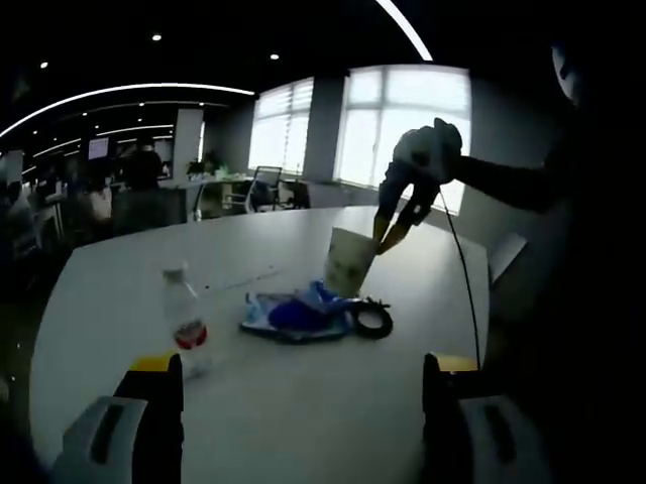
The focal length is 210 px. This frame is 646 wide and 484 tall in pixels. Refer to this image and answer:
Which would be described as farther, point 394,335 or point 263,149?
point 263,149

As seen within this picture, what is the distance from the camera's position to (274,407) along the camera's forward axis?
238 millimetres

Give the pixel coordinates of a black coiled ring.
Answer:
[370, 321]

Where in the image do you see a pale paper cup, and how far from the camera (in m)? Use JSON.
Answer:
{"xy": [348, 262], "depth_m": 0.258}

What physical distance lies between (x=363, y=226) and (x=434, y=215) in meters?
1.461

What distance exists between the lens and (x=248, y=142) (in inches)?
161.94

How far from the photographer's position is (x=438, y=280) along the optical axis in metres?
0.613

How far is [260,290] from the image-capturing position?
1.599ft

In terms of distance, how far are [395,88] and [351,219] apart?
223.1 cm

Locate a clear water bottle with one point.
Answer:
[184, 319]

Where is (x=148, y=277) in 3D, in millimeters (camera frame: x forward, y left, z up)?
(462, 448, -58)

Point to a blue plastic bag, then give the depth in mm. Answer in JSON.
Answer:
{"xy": [299, 314], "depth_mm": 405}

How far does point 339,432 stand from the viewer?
0.689 ft

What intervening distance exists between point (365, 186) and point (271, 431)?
9.347 ft

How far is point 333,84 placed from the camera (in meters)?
2.483

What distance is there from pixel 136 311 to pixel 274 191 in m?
2.836

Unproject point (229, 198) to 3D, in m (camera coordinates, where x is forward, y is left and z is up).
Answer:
(2.919, 1.216, 0.864)

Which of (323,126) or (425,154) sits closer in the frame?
(425,154)

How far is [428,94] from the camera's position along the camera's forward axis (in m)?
1.657

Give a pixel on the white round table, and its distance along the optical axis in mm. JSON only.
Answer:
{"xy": [303, 404], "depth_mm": 248}

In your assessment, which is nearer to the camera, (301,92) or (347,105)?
(347,105)

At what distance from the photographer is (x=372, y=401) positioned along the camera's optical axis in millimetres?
255
